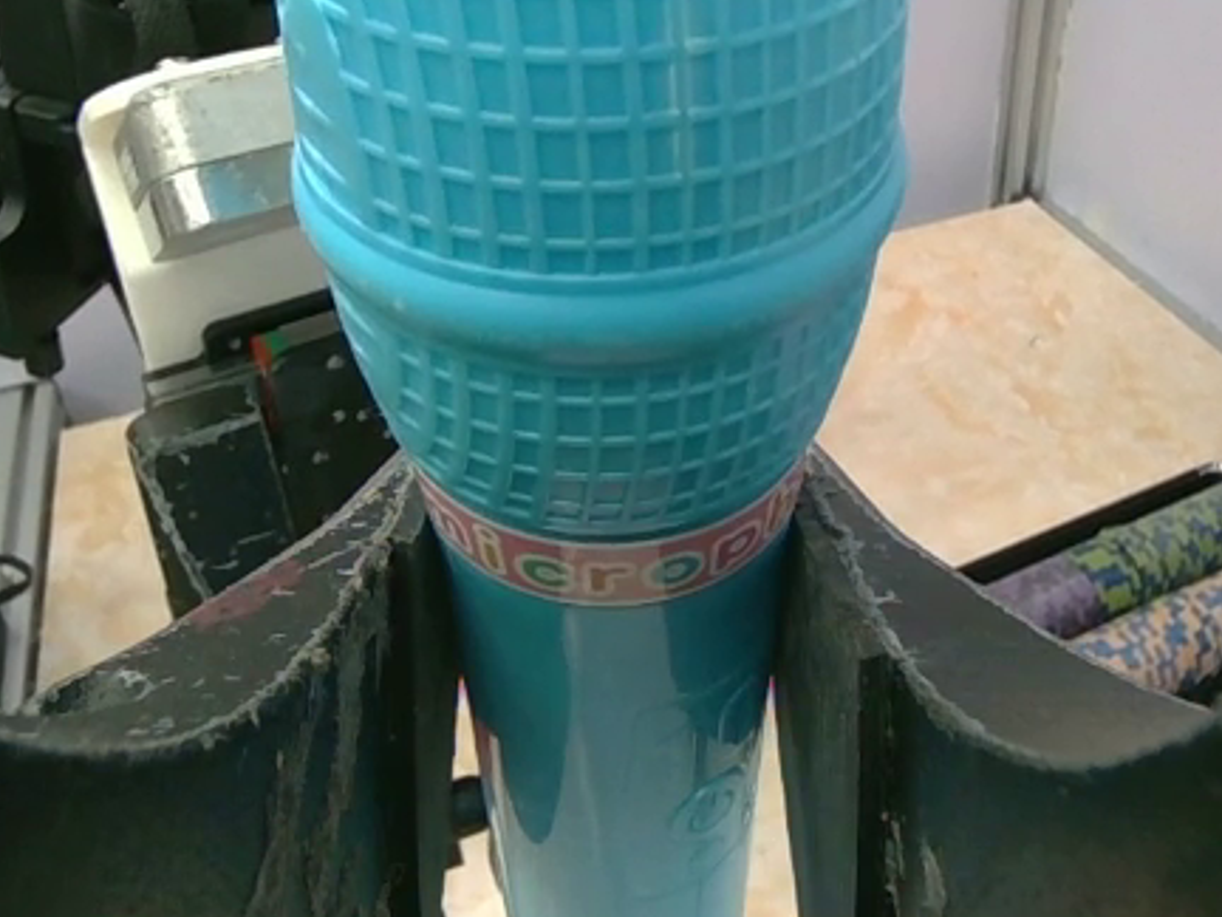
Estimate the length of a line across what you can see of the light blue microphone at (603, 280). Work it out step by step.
Real size ≈ 3.7 cm
Endpoints: (332, 280), (872, 280)
Size in pixels = 872 - 332 = 540 px
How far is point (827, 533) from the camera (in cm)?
10.8
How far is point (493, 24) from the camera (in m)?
0.068
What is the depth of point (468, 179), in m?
0.074
